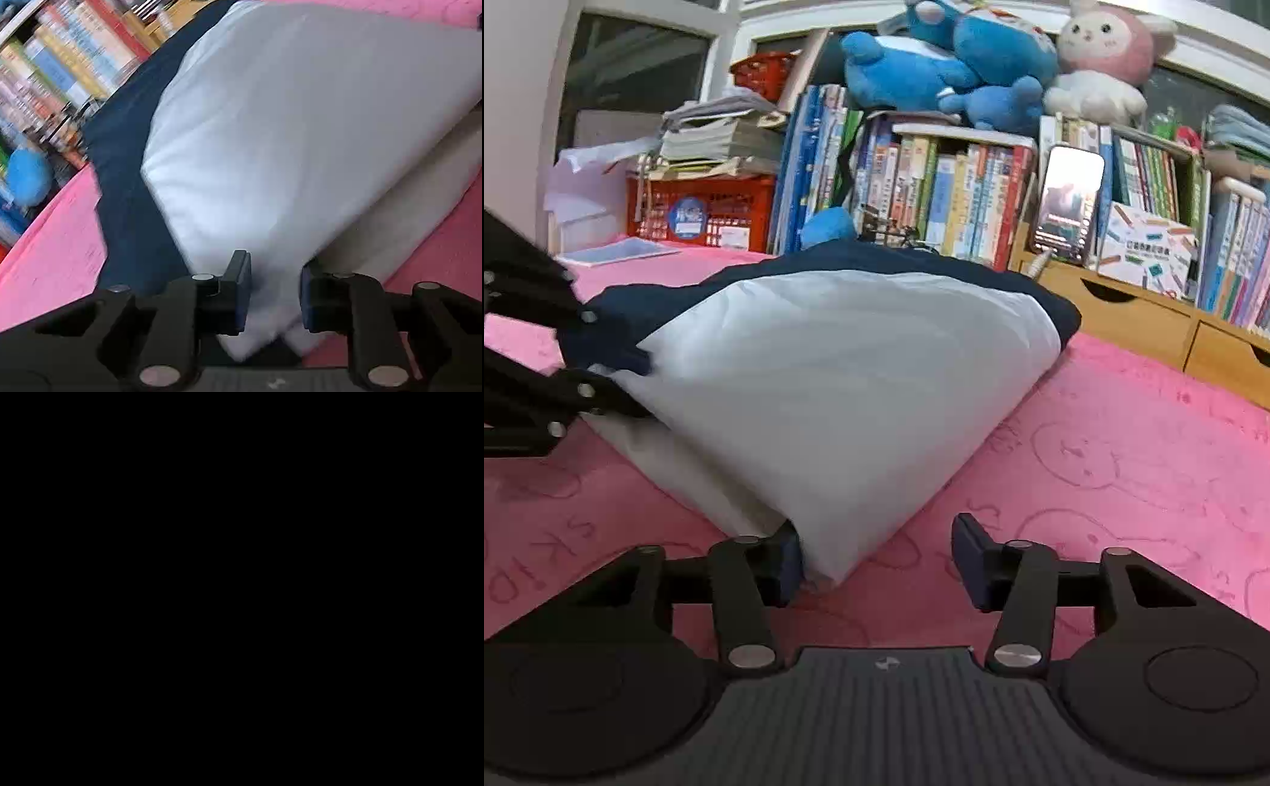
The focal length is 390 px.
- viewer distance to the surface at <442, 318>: 7.4 centimetres.
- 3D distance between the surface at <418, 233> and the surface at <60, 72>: 54.6 centimetres.
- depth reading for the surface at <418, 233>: 14.2 centimetres.
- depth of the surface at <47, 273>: 36.7 centimetres.
